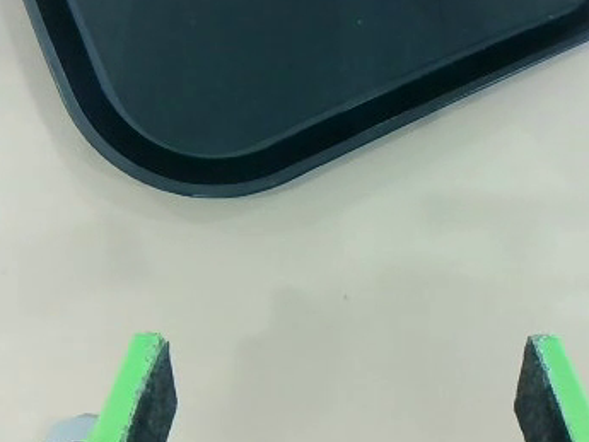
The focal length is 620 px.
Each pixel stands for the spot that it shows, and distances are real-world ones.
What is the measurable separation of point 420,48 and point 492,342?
0.430ft

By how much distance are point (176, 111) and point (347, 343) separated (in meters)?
0.11

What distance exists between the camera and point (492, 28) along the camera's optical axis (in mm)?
247

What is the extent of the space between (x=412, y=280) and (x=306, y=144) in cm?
7.3

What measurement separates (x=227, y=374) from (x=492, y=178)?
0.14m

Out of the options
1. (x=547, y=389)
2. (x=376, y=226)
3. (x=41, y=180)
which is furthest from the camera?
(x=376, y=226)

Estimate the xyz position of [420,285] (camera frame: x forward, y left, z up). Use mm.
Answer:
(253, -52, -27)

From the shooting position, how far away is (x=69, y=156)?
0.730ft

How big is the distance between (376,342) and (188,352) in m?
0.08

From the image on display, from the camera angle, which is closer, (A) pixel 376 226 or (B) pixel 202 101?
(B) pixel 202 101

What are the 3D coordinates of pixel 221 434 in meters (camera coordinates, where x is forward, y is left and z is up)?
(0.238, 0.030, -0.086)

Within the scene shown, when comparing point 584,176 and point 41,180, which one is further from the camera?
point 584,176

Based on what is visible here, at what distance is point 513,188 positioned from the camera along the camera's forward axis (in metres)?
0.26

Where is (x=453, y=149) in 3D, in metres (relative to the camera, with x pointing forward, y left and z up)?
(0.253, -0.067, 0.030)

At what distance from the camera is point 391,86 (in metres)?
0.24

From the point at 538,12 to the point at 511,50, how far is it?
0.090ft

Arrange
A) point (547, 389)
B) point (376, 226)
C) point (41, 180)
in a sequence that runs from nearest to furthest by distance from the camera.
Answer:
1. point (547, 389)
2. point (41, 180)
3. point (376, 226)

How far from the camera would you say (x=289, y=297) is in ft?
0.79

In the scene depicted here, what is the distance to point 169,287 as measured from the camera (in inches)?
9.14

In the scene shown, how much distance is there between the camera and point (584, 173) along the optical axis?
266 millimetres

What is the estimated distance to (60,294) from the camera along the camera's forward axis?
0.22 metres

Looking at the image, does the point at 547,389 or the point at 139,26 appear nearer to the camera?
the point at 547,389

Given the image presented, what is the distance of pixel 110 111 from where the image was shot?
0.22 m
